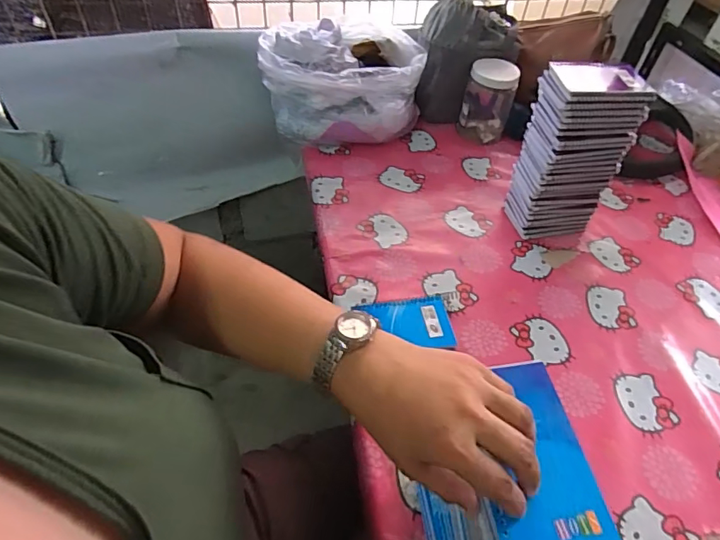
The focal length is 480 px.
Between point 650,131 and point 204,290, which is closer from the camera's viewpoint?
point 204,290

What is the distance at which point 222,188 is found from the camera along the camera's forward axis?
3.803 feet

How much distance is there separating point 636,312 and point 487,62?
55.6cm

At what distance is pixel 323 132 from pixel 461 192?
0.300 metres

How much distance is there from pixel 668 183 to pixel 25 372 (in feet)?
3.579

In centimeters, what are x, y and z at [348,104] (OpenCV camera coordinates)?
(-2.1, -32.5, 91.2)

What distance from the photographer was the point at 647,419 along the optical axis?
2.043 feet

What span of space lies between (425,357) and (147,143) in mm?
948

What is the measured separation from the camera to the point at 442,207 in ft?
2.857

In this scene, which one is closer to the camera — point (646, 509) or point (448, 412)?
point (448, 412)

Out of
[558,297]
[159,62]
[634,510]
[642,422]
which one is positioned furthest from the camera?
[159,62]

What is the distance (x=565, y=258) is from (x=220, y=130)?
0.777 metres

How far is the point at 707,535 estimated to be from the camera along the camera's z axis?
1.763ft

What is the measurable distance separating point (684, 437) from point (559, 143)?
0.427 m

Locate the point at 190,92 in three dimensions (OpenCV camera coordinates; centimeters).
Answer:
(-35.6, -37.6, 100.6)

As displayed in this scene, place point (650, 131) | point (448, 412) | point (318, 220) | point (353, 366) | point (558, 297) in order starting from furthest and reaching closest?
1. point (650, 131)
2. point (318, 220)
3. point (558, 297)
4. point (353, 366)
5. point (448, 412)

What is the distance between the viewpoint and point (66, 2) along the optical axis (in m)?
0.854

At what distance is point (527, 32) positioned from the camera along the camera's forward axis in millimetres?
1012

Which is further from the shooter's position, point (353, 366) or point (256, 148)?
point (256, 148)

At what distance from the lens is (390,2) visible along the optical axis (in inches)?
38.50

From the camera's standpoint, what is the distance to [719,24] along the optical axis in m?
0.977

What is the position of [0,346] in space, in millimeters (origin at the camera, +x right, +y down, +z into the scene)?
(-158, 32, 227)

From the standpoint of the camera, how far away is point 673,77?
134.8cm
